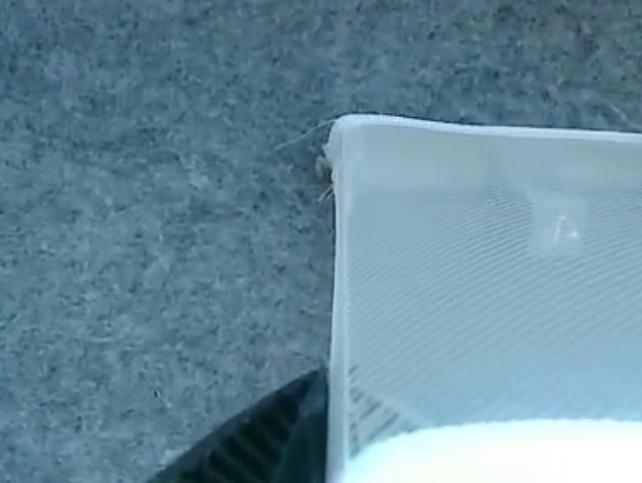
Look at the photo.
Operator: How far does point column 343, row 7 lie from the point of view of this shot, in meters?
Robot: About 0.279 meters
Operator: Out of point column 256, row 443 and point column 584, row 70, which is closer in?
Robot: Point column 256, row 443
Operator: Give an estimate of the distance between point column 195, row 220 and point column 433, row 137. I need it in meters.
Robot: About 0.091 meters
